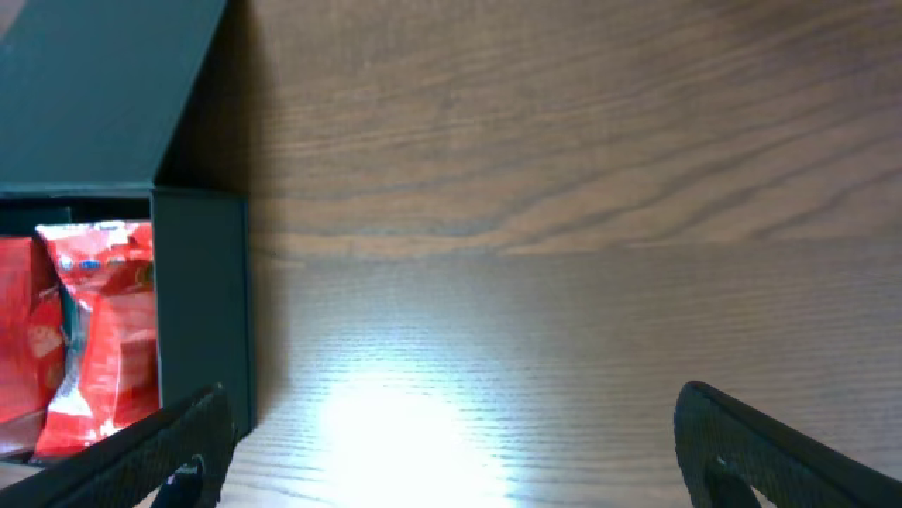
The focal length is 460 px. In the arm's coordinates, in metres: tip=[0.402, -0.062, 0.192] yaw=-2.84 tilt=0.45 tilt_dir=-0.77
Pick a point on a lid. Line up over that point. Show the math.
Lid: pixel (102, 57)
Where the gripper would land: (519, 295)
Error right in the picture ≈ -0.289 m
Error up in the picture ≈ 0.162 m
Picture right, in the arm's axes = (cos(yaw), sin(yaw)) = (cos(-2.84), sin(-2.84)) = (-0.955, -0.297)
Picture up, in the arm's axes = (-sin(yaw), cos(yaw)) = (0.297, -0.955)
Move = error right · picture right + error up · picture up = -0.289 · (-0.955, -0.297) + 0.162 · (0.297, -0.955) = (0.324, -0.069) m
Goal = tip + move = (0.402, -0.062) + (0.324, -0.069) = (0.726, -0.131) m
Distance to move = √(0.324² + (-0.069)²) = 0.331 m
Lined up before moving (within 0.02 m)? 0.331 ≥ 0.02, so no
